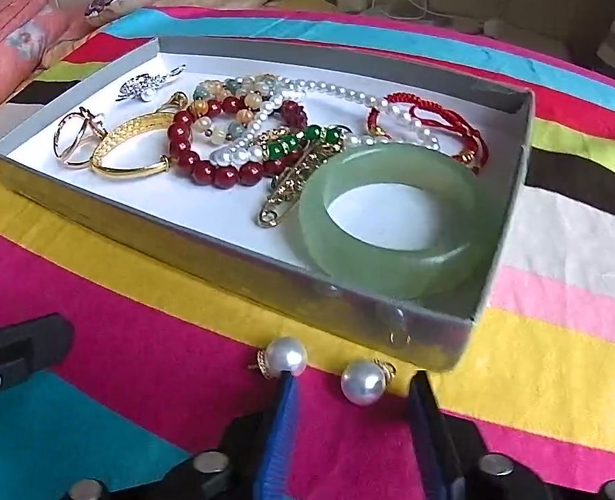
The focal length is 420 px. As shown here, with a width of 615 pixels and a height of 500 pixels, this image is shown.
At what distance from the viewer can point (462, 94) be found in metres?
0.224

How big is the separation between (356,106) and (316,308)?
0.160 metres

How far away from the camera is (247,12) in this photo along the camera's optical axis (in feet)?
1.451

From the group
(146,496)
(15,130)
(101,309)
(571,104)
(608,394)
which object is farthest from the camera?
(571,104)

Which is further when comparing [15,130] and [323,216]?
[15,130]

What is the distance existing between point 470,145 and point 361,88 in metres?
0.081

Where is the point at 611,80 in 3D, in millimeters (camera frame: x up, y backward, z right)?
(176, -307, 291)

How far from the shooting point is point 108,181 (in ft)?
0.703

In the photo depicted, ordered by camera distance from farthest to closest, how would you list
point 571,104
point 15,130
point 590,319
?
point 571,104, point 15,130, point 590,319

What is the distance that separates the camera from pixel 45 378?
0.450 feet

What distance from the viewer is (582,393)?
0.383 ft

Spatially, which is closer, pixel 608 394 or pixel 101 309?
pixel 608 394

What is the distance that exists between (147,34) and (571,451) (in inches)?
21.15

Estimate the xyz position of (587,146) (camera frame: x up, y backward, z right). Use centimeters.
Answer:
(7.1, -21.9, 17.7)

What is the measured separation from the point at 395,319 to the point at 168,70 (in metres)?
0.296

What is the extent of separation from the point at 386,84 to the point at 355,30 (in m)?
0.166

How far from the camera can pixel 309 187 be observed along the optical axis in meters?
0.170

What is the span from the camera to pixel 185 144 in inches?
8.10

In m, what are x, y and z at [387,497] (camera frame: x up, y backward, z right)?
(-0.071, -0.103, 0.021)

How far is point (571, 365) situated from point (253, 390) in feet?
0.370

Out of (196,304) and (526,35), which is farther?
(526,35)

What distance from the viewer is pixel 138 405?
5.07 inches

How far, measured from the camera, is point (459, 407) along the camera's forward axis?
12.0cm
